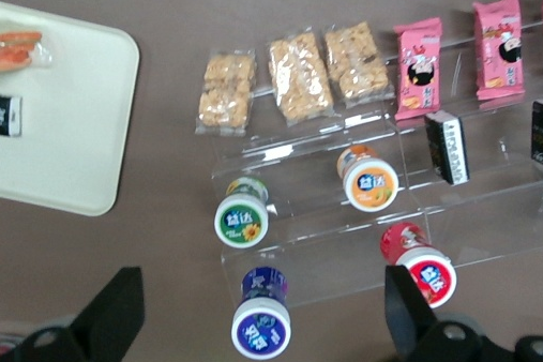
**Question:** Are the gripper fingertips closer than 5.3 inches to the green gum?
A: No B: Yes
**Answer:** A

